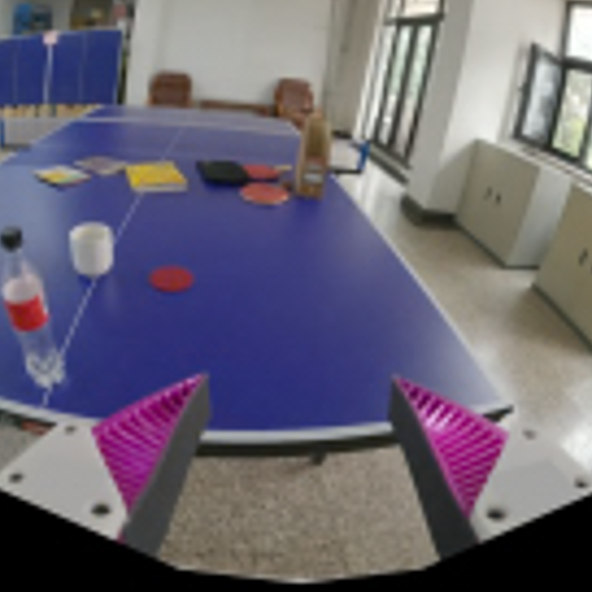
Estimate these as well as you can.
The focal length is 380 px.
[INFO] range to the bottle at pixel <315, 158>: 125.3cm
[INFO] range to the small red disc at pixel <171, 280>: 75.6cm
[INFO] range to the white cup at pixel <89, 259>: 68.1cm
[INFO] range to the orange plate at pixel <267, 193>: 126.5cm
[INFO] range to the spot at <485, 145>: 304.2cm
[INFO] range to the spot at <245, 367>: 60.0cm
